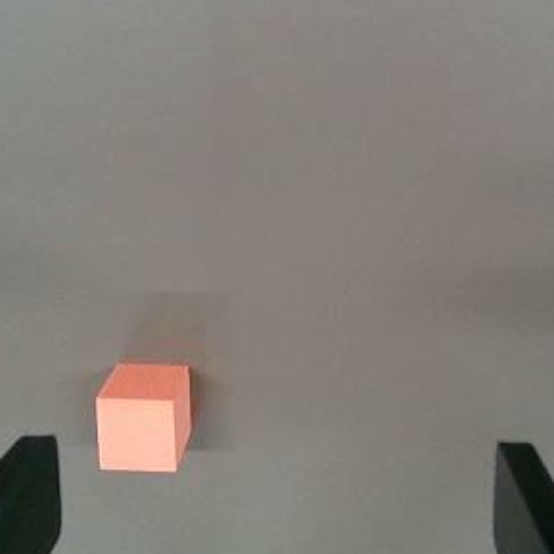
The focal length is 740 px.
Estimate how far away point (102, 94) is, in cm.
56.7
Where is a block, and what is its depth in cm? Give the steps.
Location: (142, 397)
Edges: (143, 365), (143, 470)
Apparent span = 470 - 365 = 105 px
Actual span ≈ 8.2 cm
Distance = focal length × actual span / apparent span = 740 × 8.2 / 105 = 57.8 cm
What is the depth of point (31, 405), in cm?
63.1
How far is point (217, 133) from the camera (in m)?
0.574
